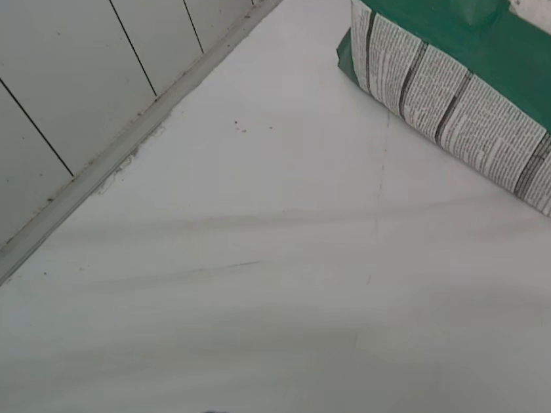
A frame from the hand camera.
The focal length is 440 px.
Input: How far does the spot at pixel (79,299) lie from the point of view of this shot? Use cm. Return JSON.
Output: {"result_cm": 22.2}
Input: Judge whether the spot at pixel (322,171) lies more than 10 centimeters away from the camera. Return JSON.
Output: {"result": true}
Input: How far is the spot at pixel (304,304) away from the spot at pixel (273,50)? Use cm. Return JSON.
Output: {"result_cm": 19.2}
Input: What's the straight distance from the spot at pixel (79,299) over to the spot at pixel (128,212)? Use cm. Return JSON.
Output: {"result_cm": 4.4}
Input: Which of the spot at pixel (273,50) and the spot at pixel (406,143) is the camera farther from? Return JSON.
Output: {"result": "spot at pixel (273,50)"}
Input: hey which is further back, the spot at pixel (304,304) or the spot at pixel (131,194)
Return JSON.
Output: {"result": "spot at pixel (131,194)"}
